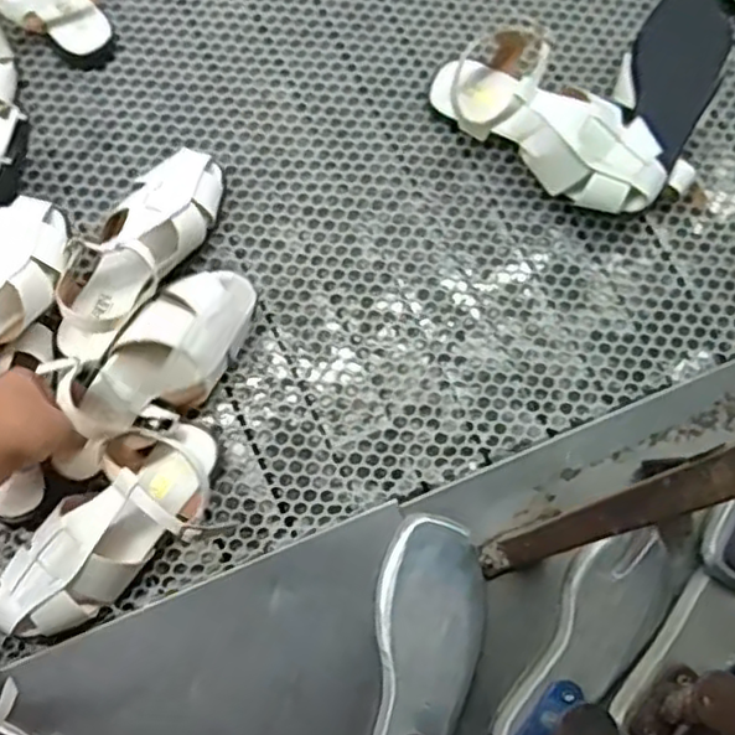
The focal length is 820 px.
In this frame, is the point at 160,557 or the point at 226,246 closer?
the point at 160,557

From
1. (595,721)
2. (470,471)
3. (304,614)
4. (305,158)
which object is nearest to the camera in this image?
(595,721)

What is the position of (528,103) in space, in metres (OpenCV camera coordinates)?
(0.151, -0.251, 0.861)

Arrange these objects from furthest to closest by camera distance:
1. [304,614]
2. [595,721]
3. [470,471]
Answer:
[470,471] > [304,614] > [595,721]

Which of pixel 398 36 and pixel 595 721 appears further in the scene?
pixel 398 36

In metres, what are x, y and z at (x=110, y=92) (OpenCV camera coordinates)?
(-0.277, -0.293, 0.887)

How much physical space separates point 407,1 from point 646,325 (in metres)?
0.449

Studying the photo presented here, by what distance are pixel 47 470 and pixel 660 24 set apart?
2.494 ft

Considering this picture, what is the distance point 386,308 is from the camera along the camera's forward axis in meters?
0.844

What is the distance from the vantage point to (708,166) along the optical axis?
3.178 feet

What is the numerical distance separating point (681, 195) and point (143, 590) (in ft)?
2.212

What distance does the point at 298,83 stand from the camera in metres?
0.923

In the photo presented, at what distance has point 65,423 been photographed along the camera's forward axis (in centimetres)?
62.9

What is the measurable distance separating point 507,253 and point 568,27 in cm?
29.9

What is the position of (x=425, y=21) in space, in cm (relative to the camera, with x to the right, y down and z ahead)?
(5.9, -38.0, 98.3)

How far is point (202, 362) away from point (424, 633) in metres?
0.306

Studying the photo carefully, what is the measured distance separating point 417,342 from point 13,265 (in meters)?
0.388

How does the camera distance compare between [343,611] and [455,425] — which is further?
[455,425]

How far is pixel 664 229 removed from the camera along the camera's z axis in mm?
924

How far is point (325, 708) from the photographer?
0.675m

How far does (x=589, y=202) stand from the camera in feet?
2.823

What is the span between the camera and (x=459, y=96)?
86.6 centimetres

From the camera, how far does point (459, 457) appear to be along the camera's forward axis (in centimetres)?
78.8
